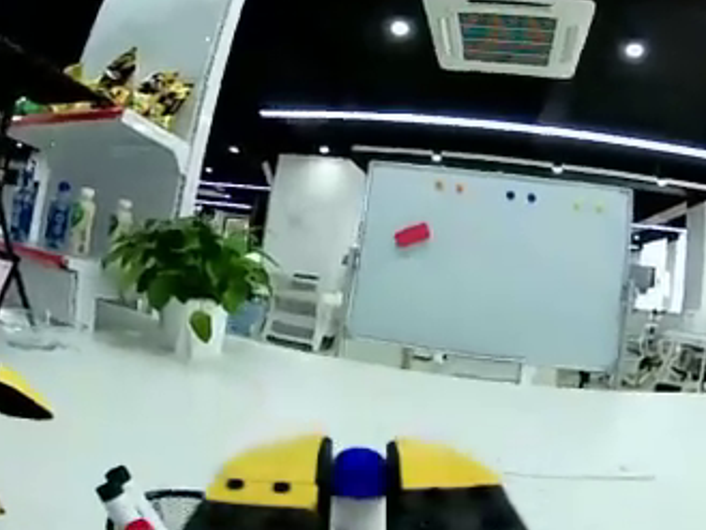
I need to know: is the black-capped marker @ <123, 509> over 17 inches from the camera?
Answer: no
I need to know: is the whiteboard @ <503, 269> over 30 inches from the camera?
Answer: yes
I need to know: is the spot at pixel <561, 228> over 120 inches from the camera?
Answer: no
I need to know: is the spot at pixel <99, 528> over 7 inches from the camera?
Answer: yes
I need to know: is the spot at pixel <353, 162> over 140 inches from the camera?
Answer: yes
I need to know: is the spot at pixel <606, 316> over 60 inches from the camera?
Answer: no
